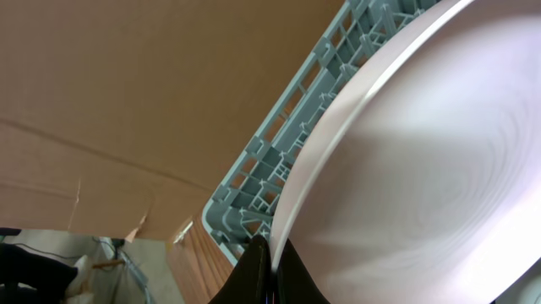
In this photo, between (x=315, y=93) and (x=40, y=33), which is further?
(x=315, y=93)

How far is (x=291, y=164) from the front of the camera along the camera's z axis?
495 mm

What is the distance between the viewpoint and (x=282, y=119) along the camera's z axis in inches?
18.02

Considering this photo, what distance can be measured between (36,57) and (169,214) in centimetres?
33.4

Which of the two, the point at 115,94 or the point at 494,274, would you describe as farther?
the point at 115,94

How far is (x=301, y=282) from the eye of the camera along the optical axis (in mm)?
63

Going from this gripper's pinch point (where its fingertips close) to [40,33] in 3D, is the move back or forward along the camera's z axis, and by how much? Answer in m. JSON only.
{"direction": "forward", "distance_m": 0.191}

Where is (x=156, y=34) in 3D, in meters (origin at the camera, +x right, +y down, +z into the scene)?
(-0.150, -0.155, 0.355)

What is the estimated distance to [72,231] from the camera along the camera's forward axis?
0.426 m

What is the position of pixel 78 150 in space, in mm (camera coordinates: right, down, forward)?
(-264, -4, 370)

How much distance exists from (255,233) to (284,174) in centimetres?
11.5

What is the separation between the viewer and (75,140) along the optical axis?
0.361 metres

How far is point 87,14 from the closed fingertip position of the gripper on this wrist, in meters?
0.345

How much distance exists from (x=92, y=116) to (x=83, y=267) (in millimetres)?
1730

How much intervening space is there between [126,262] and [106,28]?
6.579 ft

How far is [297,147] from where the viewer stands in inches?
19.42

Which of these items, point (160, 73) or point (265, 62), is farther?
point (265, 62)

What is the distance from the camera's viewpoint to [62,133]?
0.347 meters

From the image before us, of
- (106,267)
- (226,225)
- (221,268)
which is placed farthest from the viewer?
(106,267)

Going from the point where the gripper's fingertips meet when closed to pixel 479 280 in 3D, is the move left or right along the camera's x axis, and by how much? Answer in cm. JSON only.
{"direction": "right", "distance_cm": 12.0}

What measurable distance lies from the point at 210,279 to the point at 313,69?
16.73 inches

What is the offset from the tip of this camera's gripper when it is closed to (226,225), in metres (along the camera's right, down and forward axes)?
(-0.076, 0.088, 0.365)

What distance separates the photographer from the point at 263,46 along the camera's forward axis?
464 millimetres

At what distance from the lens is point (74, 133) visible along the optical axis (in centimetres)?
35.6

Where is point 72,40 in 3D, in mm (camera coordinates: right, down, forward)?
(-224, -127, 304)

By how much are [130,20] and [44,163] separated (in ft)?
0.705

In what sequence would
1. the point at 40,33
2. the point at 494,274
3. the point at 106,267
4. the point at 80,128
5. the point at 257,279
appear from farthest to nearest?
the point at 106,267
the point at 80,128
the point at 40,33
the point at 494,274
the point at 257,279
